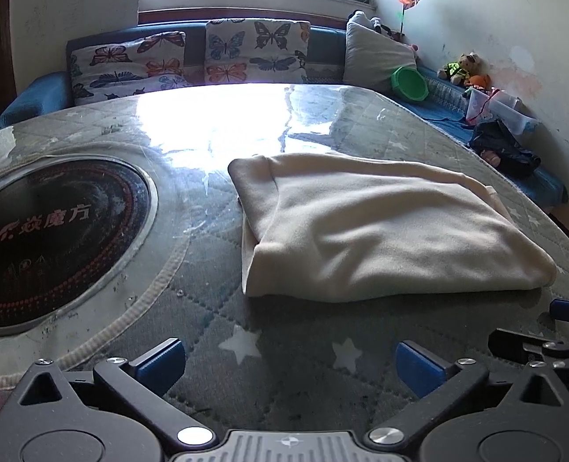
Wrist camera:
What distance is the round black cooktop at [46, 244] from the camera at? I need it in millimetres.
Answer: 214 millimetres.
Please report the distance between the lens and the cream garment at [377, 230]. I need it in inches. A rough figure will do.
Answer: 9 inches.
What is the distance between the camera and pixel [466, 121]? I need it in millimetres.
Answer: 1723 millimetres.
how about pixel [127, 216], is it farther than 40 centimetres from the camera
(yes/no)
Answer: No.
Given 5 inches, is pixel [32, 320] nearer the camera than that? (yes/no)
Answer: No.
